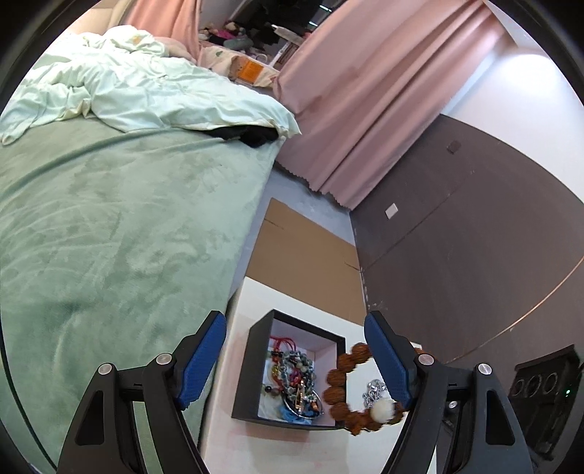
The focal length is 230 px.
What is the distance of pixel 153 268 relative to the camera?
23.3 cm

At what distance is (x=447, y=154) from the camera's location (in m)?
1.037

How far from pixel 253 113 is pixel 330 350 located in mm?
636

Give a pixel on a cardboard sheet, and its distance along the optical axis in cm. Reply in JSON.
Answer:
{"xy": [303, 255], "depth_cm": 116.1}

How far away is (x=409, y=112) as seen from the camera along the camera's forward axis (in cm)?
116.7

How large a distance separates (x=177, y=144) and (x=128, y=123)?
0.449 feet

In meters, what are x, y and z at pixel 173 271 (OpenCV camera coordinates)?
(-0.148, 0.022, 0.248)

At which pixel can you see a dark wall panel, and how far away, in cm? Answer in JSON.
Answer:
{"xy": [456, 255], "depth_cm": 79.0}

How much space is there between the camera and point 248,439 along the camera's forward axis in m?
0.169

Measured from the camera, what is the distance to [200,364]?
0.078 m

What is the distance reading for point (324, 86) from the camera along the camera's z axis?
111.8 centimetres

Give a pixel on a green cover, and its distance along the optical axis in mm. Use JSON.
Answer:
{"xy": [110, 237], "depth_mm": 212}

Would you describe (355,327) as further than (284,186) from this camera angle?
No

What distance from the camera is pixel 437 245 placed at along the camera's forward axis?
90.8 cm

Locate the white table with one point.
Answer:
[277, 452]

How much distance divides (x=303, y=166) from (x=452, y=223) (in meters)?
1.085

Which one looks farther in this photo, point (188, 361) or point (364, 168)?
point (364, 168)

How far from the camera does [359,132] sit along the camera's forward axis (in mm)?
1290

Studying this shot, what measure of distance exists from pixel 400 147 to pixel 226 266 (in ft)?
5.131

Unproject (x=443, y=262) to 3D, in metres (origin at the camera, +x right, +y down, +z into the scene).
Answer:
(0.667, 0.038, 0.842)

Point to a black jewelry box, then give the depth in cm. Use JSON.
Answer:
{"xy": [256, 368], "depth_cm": 18.8}

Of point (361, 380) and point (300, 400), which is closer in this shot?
point (300, 400)
